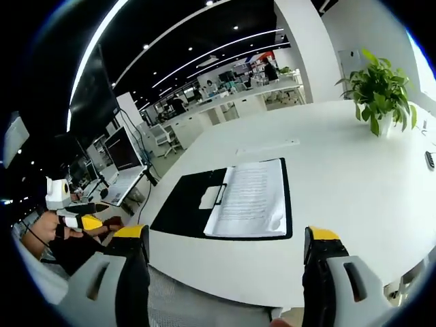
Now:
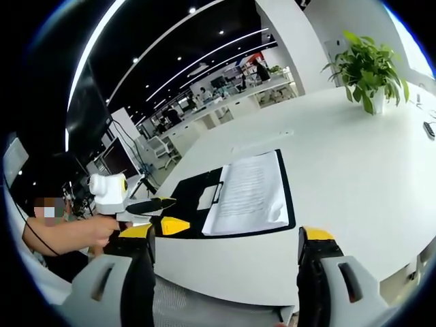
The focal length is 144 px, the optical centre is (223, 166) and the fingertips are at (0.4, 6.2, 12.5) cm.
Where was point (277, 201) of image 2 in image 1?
[278, 211]
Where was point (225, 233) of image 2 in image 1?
[227, 235]
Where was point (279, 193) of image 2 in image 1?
[280, 204]
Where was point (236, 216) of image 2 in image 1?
[238, 220]
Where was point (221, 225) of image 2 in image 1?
[223, 227]
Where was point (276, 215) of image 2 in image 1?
[276, 225]
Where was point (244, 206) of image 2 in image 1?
[246, 211]
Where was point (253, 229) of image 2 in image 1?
[253, 235]
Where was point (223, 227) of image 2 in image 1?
[225, 230]
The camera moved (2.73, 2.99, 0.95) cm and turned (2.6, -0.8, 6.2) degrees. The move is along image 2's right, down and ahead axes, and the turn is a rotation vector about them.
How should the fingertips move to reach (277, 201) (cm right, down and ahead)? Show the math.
Same point in image 1: (278, 211)
Lens distortion: too large to triangulate
Depth ≈ 30.7 cm
Right of the camera ≈ 12.3 cm
Down from the camera ≈ 8.0 cm
Offset = (right, down, depth) - fingertips = (12.3, 8.0, 30.7) - (0.4, 6.2, 12.5) = (11.9, 1.8, 18.2) cm
Is that point where the fingertips would close? no
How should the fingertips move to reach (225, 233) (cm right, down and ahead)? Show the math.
Same point in image 1: (227, 235)
Lens distortion: too large to triangulate
Depth ≈ 31.5 cm
Right of the camera ≈ 0.5 cm
Down from the camera ≈ 15.9 cm
Offset = (right, down, depth) - fingertips = (0.5, 15.9, 31.5) - (0.4, 6.2, 12.5) = (0.1, 9.7, 19.0) cm
Is that point where the fingertips would close? no
